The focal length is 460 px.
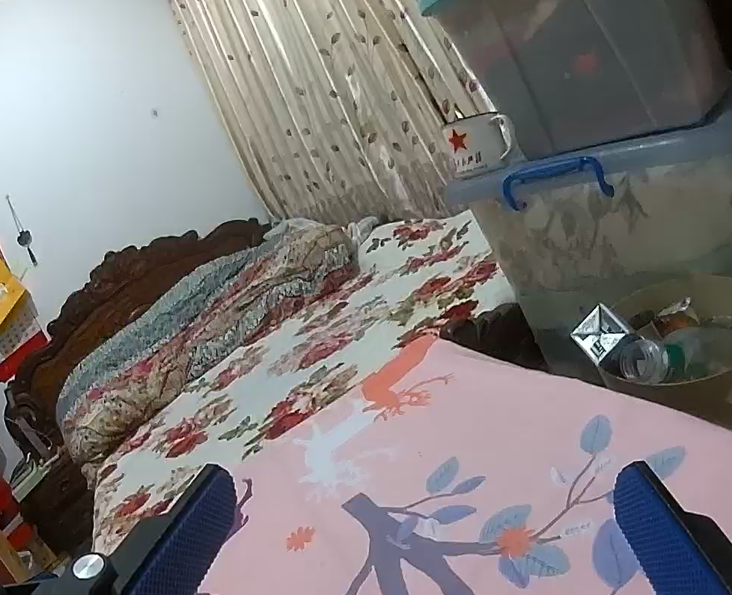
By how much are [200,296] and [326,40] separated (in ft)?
4.16

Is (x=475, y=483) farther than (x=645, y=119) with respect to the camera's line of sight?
No

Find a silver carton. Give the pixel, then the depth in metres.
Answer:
(601, 332), 0.394 metres

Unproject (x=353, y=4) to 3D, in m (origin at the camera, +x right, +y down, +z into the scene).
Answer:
(-0.077, -1.055, 1.418)

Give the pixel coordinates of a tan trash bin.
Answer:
(717, 373)

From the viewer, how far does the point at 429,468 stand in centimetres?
39.2

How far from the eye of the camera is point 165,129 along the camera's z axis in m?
2.40

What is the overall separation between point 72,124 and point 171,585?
280.9 centimetres

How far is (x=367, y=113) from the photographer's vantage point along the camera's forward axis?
5.539 ft

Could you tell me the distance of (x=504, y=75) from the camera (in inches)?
23.34

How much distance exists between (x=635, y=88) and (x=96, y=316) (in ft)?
7.96

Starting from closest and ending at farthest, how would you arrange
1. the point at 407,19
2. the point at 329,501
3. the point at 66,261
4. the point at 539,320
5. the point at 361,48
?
the point at 329,501 → the point at 539,320 → the point at 407,19 → the point at 361,48 → the point at 66,261

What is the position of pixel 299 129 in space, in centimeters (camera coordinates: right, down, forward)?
(-31.7, -77.8, 202.6)

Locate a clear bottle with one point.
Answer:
(646,358)

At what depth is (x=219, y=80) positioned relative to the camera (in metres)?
2.37

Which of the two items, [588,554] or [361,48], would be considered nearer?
[588,554]

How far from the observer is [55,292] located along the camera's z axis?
204.7cm

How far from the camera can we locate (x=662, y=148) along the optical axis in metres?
0.41

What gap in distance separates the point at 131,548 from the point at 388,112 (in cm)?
169.9

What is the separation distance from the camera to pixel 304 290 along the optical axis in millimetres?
1684
